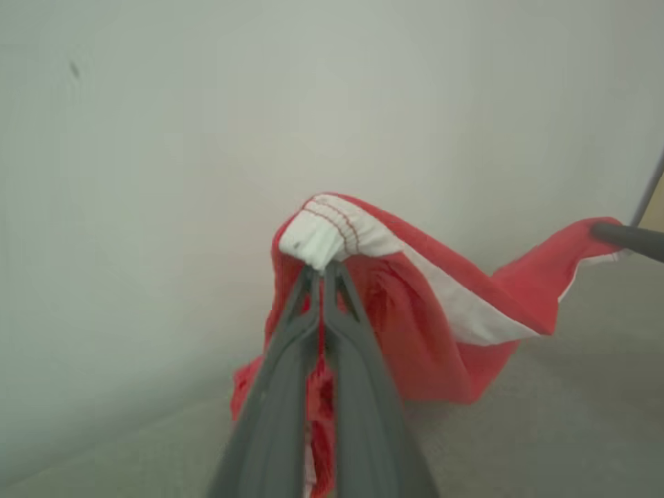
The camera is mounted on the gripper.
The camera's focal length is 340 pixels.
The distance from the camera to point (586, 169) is seventy centimetres.
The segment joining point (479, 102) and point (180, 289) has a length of forty-five centimetres.
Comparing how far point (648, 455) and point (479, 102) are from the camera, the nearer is point (648, 455).
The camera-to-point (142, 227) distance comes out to twenty-nine centimetres.
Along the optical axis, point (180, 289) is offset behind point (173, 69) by seven centimetres.
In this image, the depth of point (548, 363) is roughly thirty-five centimetres.
